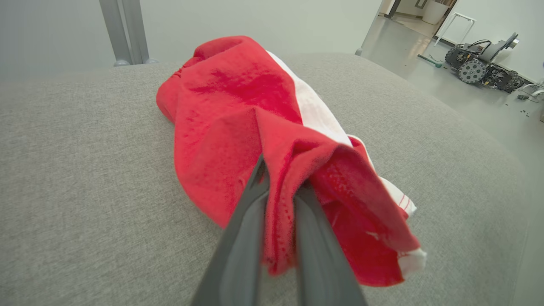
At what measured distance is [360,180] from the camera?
85 millimetres

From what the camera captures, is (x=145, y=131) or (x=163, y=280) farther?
(x=145, y=131)

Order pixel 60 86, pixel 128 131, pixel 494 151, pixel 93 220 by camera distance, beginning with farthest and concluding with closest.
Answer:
pixel 494 151
pixel 60 86
pixel 128 131
pixel 93 220

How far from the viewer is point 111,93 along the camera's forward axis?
22.3cm

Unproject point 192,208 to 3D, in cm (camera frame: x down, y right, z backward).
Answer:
(4.5, -5.6, -14.7)

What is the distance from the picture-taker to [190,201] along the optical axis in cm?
15.0

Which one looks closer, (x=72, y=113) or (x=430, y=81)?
(x=72, y=113)

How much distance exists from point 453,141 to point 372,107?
5.30 inches

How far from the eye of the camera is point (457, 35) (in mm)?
2592

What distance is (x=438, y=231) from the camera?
0.187 meters

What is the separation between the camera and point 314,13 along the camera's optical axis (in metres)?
0.739

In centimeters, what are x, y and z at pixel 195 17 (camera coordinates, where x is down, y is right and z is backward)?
(-34.1, -20.2, -54.0)

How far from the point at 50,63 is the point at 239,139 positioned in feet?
1.958

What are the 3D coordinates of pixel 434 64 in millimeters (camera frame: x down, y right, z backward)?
(-885, 1774, -2194)

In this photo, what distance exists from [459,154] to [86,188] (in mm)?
428

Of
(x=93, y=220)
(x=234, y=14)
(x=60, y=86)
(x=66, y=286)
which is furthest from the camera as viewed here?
(x=234, y=14)

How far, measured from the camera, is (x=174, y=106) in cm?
17.5

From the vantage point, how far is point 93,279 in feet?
0.353

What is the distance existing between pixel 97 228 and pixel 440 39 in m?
3.944

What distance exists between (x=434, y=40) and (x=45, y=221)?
4026 millimetres

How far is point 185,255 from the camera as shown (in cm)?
12.6

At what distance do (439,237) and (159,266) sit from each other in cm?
22.9
